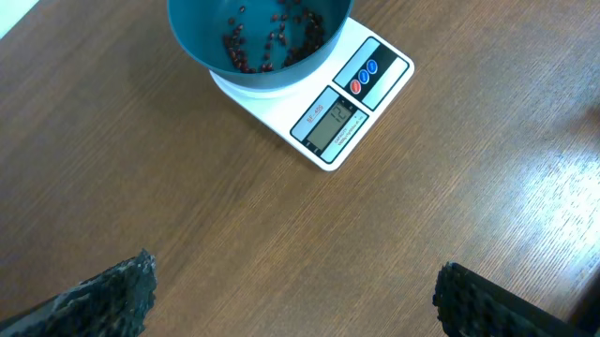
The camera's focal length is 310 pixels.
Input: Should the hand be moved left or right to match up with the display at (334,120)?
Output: Right.
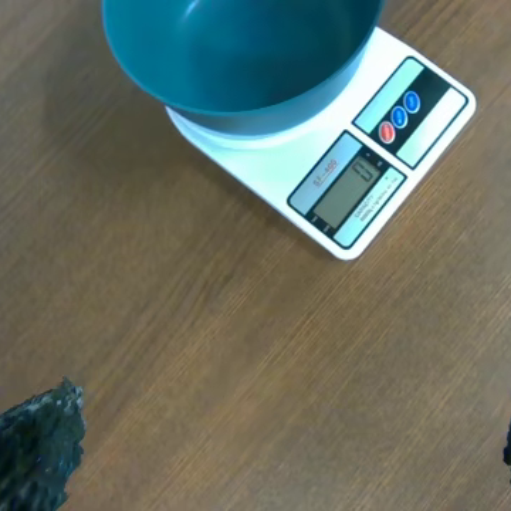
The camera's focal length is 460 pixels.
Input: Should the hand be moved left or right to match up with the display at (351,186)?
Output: Right.
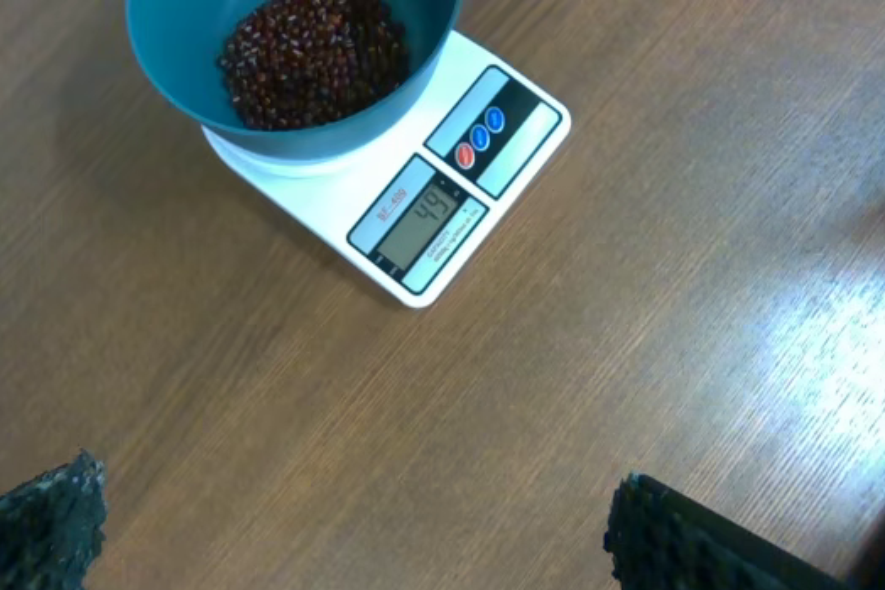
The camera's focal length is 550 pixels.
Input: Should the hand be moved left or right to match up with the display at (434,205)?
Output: Right.
